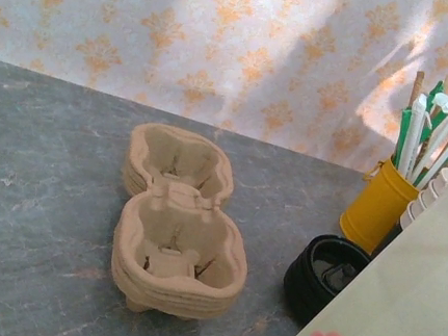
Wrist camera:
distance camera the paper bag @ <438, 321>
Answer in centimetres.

~15.6 cm

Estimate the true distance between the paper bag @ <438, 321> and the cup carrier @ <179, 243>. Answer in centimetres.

~24.9 cm

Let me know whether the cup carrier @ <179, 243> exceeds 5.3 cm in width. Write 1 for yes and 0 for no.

1

